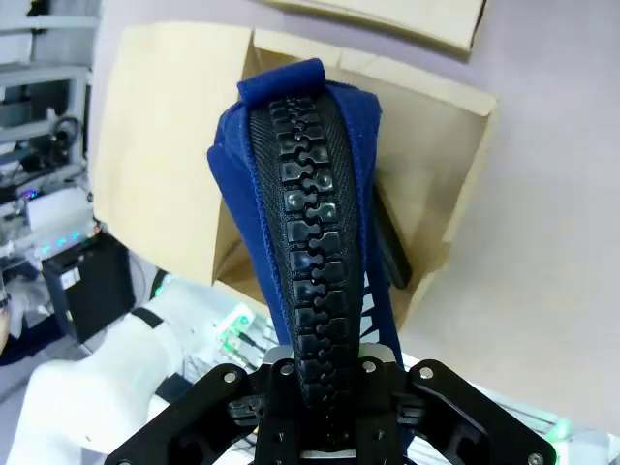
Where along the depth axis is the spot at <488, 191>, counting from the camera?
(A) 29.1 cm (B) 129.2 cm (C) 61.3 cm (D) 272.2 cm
A
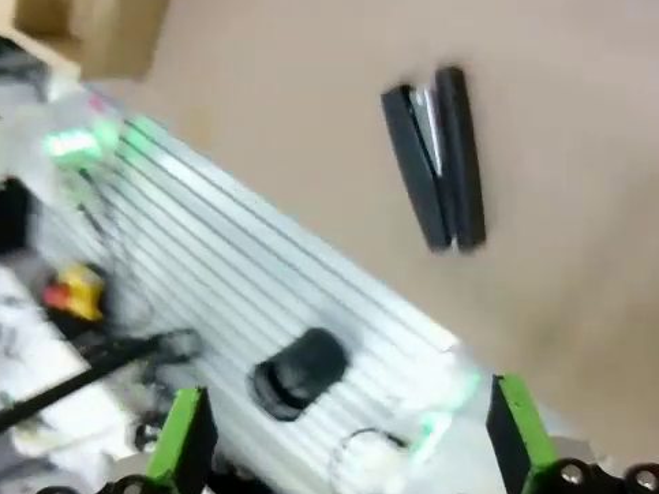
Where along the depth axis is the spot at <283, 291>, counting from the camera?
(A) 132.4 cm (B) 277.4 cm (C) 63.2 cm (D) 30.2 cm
C
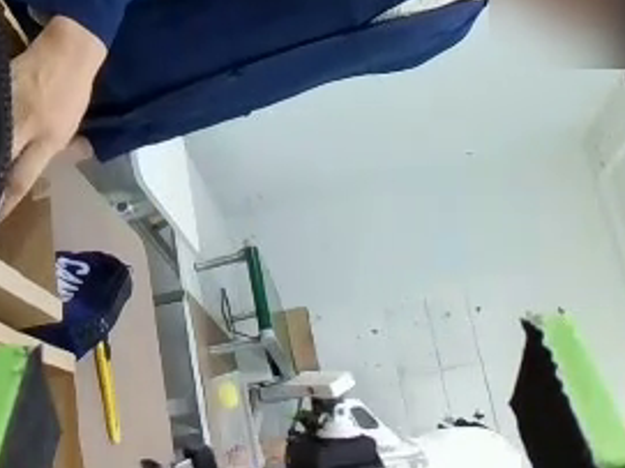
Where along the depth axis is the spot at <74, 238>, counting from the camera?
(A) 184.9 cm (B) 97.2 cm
B
